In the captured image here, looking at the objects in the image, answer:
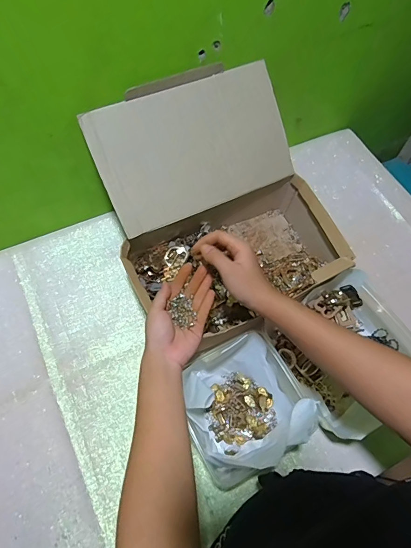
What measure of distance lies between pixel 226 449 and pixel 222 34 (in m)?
0.600

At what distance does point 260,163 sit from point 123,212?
9.91 inches

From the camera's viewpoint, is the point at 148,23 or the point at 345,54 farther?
the point at 345,54

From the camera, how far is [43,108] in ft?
1.567

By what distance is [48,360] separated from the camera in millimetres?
571

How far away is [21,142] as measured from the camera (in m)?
0.509

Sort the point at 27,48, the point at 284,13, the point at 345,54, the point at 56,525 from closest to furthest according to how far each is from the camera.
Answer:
the point at 27,48
the point at 56,525
the point at 284,13
the point at 345,54

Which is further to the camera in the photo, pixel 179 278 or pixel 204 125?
pixel 204 125

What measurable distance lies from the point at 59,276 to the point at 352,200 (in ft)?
1.977

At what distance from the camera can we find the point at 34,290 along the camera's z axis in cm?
63.0

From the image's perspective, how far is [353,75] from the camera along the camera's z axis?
0.713 meters

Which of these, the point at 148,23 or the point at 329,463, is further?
the point at 329,463

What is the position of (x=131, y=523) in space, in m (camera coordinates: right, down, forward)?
(-0.064, 0.215, 0.306)

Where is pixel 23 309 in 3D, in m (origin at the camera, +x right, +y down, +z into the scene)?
(-0.313, 0.062, 0.612)

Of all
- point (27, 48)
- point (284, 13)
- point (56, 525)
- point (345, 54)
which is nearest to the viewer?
point (27, 48)

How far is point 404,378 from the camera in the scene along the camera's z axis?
343 mm

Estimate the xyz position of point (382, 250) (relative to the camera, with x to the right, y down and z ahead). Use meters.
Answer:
(0.346, -0.046, 0.692)

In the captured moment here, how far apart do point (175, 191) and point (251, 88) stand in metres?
0.208

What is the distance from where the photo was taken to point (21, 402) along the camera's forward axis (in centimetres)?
54.3

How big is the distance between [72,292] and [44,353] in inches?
4.46

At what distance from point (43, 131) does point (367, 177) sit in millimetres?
631

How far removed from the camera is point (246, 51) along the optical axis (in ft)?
1.815

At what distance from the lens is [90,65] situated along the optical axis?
1.541 ft
